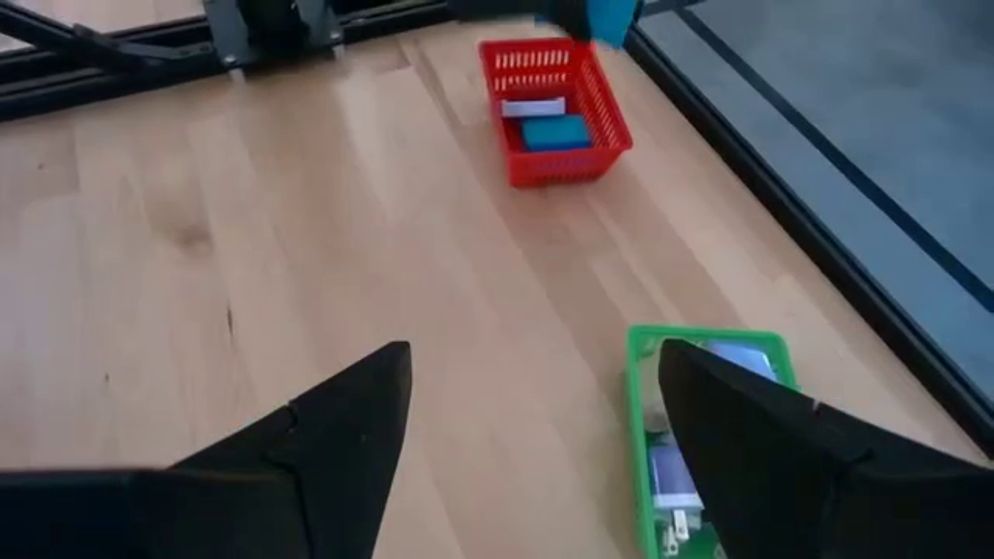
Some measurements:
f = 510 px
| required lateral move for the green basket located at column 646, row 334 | right |
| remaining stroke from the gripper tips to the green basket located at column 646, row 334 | 22 centimetres |
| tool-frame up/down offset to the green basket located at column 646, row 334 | 11 centimetres down |
